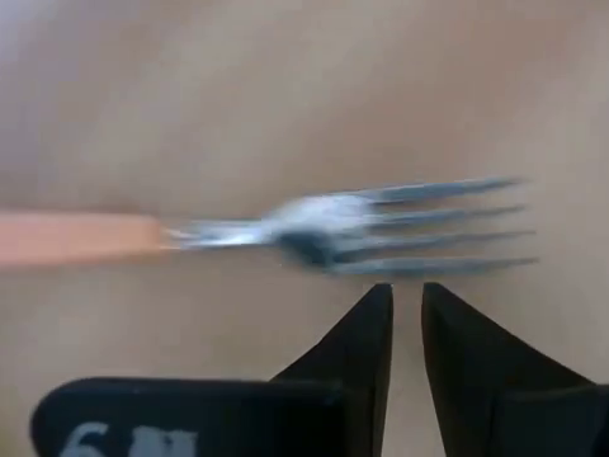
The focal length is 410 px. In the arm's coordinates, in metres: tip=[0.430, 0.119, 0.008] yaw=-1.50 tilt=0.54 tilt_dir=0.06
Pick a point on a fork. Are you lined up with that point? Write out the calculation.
Fork: at (338, 230)
Where the gripper would land: (401, 304)
Offset right in the picture ≈ -0.018 m
Offset up in the picture ≈ 0.022 m
Picture right, in the arm's axes = (cos(yaw), sin(yaw)) = (cos(-1.50), sin(-1.50)) = (0.071, -0.997)
Picture up, in the arm's axes = (-sin(yaw), cos(yaw)) = (0.997, 0.071)
Move = offset right · picture right + offset up · picture up = -0.018 · (0.071, -0.997) + 0.022 · (0.997, 0.071) = (0.021, 0.020) m
Target = tip + move = (0.430, 0.119) + (0.021, 0.020) = (0.451, 0.139) m
Distance to move = √(0.021² + 0.020²) = 0.029 m
Lined up (within 0.02 m)? 0.029 ≥ 0.02, so no
